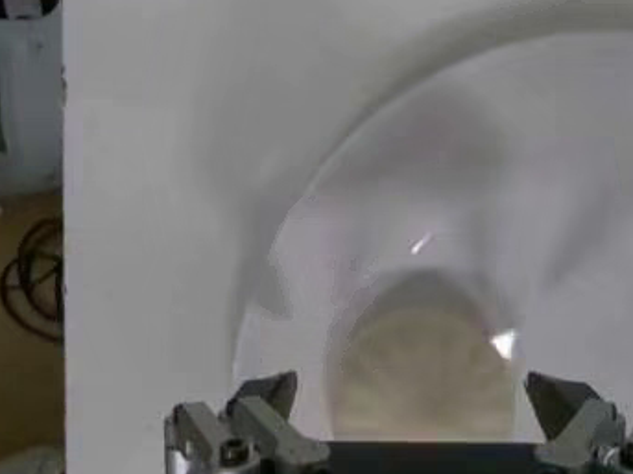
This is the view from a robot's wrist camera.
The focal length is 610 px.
The z-distance from the camera to the spot at pixel <621, 321> is 261mm.
In camera coordinates, the spot at pixel <488, 107> has a depth of 257mm.
The spot at pixel <303, 63> sits 275mm from the camera.
Relative to the camera, the spot at pixel <512, 181> sits at a depth of 262mm.
The estimated distance from the spot at pixel <488, 107> to the spot at pixel <303, 63> is 85mm.
